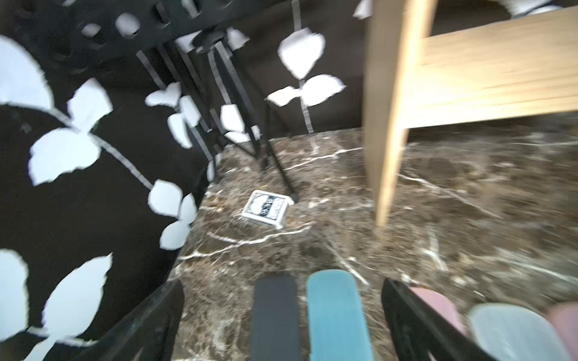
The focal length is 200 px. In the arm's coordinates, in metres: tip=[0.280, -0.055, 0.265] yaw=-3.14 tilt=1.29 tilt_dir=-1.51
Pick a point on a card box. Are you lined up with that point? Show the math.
Card box: pixel (266, 208)
Spot straight below the gripper: below the picture
Gap right in the picture ≈ -0.085 m
Gap up in the picture ≈ 0.230 m
Picture right, in the arm's axes = (cos(yaw), sin(yaw)) = (cos(-3.14), sin(-3.14)) = (-1.000, -0.002)
Picture up, in the arm's axes = (-sin(yaw), cos(yaw)) = (0.002, -1.000)
Move = gap right · picture right + gap up · picture up = -0.085 · (-1.000, -0.002) + 0.230 · (0.002, -1.000) = (0.085, -0.230) m
Goal = tip + move = (0.280, -0.055) + (0.085, -0.230) = (0.365, -0.285) m
Distance to move = √(0.085² + (-0.230)²) = 0.245 m
Lined up (within 0.02 m)? 0.245 ≥ 0.02, so no
